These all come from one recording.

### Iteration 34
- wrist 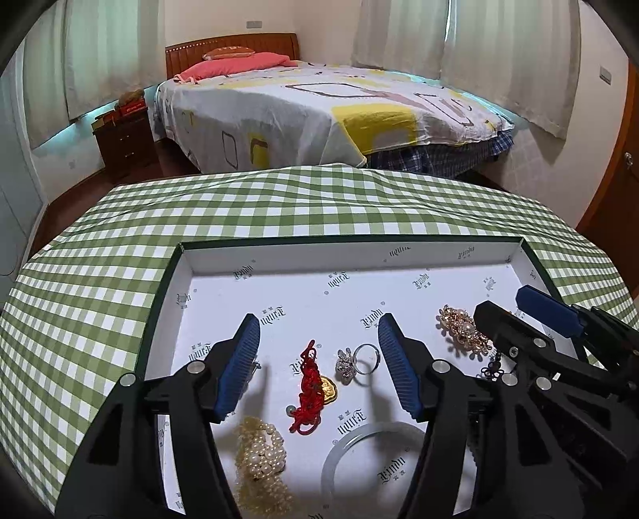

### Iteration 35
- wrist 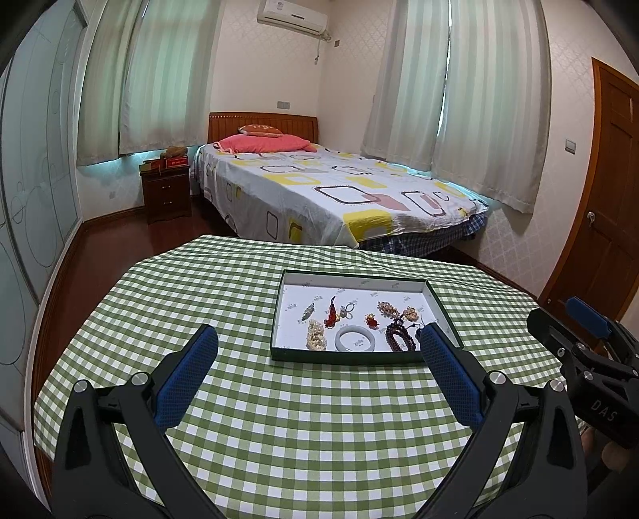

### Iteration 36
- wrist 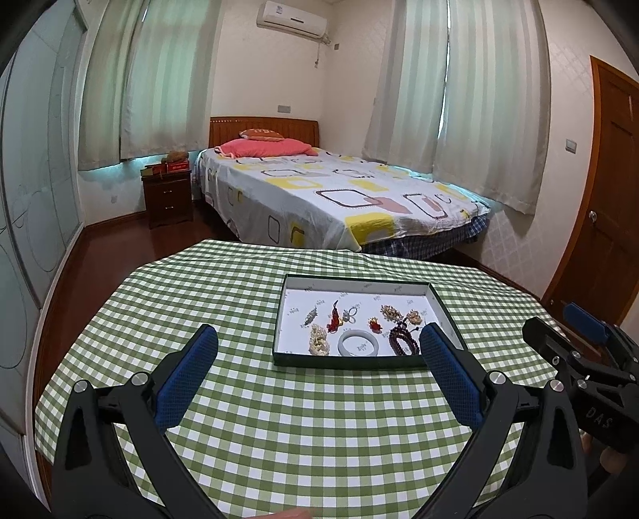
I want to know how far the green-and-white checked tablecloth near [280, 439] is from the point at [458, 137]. Around 200.1 cm, point to point.
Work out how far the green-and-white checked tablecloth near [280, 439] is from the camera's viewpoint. Looks like 24.3 cm.
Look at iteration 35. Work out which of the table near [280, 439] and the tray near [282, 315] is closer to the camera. The table, I think.
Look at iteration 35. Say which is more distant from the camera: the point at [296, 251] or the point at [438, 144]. The point at [438, 144] lies farther out.
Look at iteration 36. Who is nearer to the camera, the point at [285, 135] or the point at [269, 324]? The point at [269, 324], it seems.
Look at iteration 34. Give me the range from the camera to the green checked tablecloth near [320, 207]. The depth is 25.2 cm.
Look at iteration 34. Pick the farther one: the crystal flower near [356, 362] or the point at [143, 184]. The point at [143, 184] is more distant.
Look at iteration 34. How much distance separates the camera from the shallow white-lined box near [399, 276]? Somewhere near 19.9 cm.
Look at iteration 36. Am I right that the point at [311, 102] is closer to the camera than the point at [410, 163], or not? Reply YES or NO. NO.
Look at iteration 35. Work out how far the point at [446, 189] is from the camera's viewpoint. It's about 152.3 cm away.
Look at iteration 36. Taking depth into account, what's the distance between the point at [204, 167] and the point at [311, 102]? Close to 162.4 cm.
